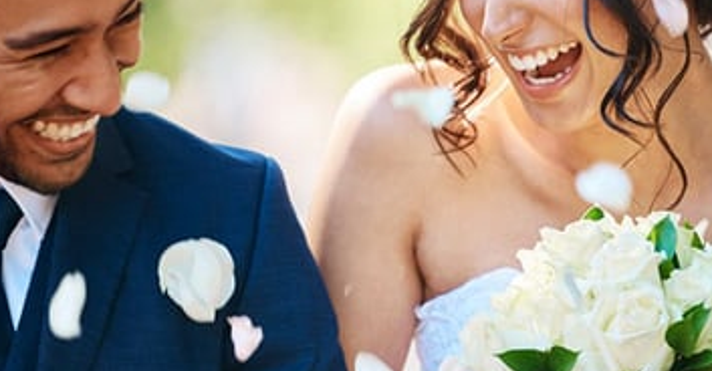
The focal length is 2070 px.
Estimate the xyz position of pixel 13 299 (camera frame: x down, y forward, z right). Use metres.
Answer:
(0.16, 2.84, -0.47)

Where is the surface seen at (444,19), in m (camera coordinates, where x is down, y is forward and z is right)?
(-0.25, 3.07, 0.13)

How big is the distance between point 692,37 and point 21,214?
102 centimetres

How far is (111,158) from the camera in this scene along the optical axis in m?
2.91

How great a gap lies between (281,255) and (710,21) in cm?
75

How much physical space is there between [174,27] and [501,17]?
3.43m

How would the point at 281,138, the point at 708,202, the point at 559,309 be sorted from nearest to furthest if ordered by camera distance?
the point at 559,309, the point at 708,202, the point at 281,138

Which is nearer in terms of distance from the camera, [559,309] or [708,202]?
[559,309]

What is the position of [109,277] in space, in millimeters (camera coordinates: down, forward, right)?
(125, 2830, -335)

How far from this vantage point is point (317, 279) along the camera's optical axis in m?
2.90

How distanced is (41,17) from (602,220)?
78 cm

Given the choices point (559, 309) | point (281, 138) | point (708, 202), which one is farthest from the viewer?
point (281, 138)

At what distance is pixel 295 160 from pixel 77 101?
2775 millimetres

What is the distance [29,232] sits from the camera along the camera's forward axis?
113 inches

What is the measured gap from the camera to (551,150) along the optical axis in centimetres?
314

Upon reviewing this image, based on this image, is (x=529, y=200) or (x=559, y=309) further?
(x=529, y=200)

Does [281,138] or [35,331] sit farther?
[281,138]

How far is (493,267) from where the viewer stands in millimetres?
3092

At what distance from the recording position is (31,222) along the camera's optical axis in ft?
9.40

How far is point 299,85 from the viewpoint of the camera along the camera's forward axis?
5996 millimetres

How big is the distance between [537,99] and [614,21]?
16 cm

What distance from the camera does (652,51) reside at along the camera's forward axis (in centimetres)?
297

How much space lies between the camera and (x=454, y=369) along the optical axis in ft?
9.40
